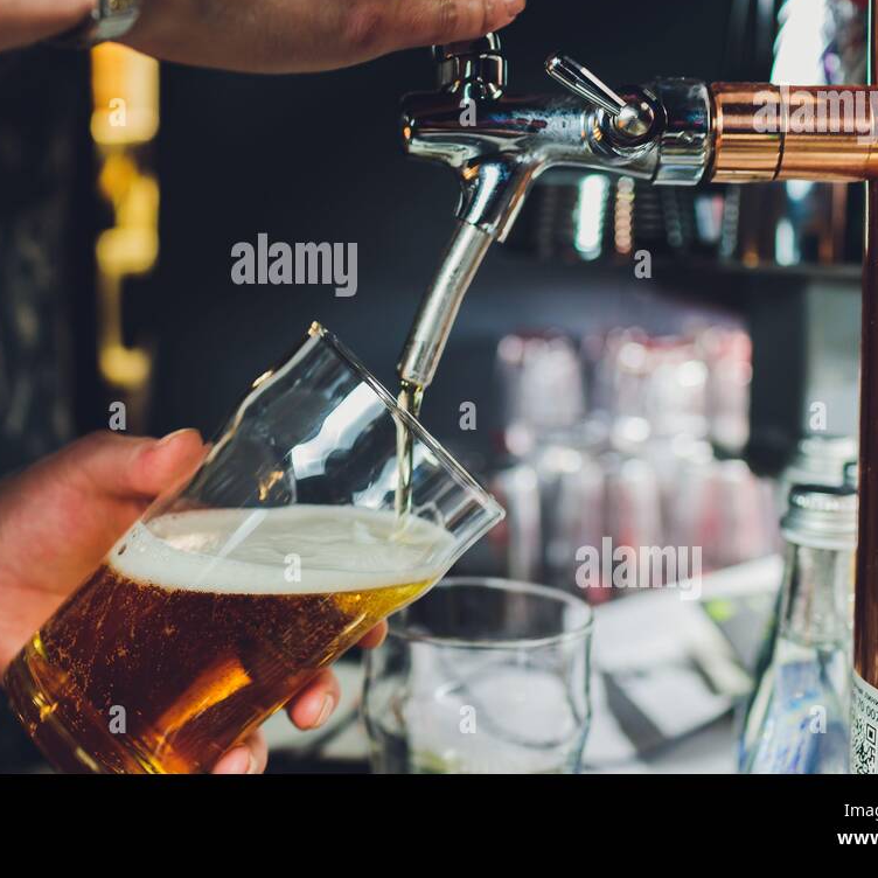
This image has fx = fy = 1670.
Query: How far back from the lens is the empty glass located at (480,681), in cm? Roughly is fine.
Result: Estimated at 59 centimeters.
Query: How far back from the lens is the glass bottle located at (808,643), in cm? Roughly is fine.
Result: Estimated at 60 centimeters.
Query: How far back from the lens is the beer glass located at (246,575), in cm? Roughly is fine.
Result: Estimated at 49 centimeters.
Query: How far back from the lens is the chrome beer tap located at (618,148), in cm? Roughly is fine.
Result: Estimated at 49 centimeters.
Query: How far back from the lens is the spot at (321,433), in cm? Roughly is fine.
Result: Estimated at 51 centimeters.
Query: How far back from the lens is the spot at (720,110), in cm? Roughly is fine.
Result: Estimated at 49 centimeters.
